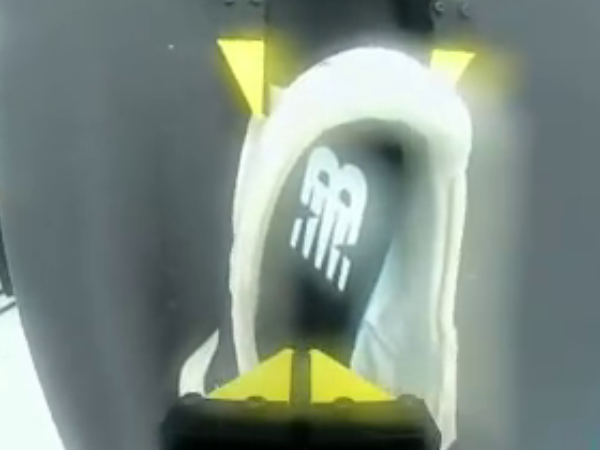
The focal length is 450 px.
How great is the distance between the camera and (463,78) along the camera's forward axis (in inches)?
8.79

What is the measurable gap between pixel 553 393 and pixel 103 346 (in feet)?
0.96

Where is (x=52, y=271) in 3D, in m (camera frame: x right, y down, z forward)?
(-0.137, 0.028, 0.224)

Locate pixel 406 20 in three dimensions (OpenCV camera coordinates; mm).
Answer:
(56, -107, 215)

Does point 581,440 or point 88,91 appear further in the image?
point 581,440

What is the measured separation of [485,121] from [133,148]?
0.614 feet

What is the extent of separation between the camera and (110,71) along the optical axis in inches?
8.20

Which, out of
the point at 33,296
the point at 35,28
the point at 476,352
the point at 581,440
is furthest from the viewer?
the point at 581,440

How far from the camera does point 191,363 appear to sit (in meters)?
0.23

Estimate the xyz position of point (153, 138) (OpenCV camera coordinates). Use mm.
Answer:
(-74, -43, 216)

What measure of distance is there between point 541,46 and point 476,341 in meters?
0.18

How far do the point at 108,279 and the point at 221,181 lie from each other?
3.24 inches

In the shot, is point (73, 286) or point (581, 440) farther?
point (581, 440)

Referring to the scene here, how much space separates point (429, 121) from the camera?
5.00 inches

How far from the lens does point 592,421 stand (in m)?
0.28

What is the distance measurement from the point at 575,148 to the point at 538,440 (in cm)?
21.0

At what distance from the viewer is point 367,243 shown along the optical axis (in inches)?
7.73

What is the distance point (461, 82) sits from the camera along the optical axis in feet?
0.73

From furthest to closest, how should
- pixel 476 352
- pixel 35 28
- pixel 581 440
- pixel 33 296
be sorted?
pixel 581 440 → pixel 476 352 → pixel 33 296 → pixel 35 28

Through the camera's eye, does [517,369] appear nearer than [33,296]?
No

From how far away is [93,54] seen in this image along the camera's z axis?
0.675ft

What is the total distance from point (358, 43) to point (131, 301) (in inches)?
7.10

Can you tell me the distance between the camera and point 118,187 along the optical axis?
0.22 metres
